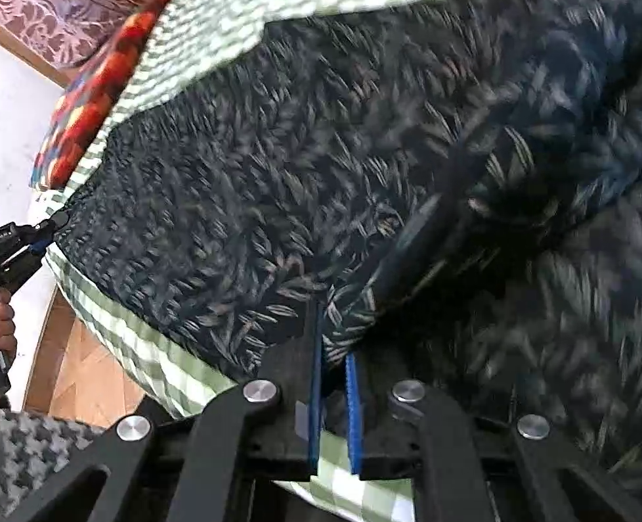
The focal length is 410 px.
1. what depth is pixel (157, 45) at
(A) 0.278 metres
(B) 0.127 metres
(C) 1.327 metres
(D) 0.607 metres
(D)
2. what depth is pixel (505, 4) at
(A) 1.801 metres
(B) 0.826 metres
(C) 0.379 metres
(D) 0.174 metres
(D)
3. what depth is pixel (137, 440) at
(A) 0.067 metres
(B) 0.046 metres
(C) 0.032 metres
(A)
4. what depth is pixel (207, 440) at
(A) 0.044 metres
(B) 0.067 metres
(B)
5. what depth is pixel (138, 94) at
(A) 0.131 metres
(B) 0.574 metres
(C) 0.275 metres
(B)
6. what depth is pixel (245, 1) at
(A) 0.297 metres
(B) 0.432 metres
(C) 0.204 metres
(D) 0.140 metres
(B)
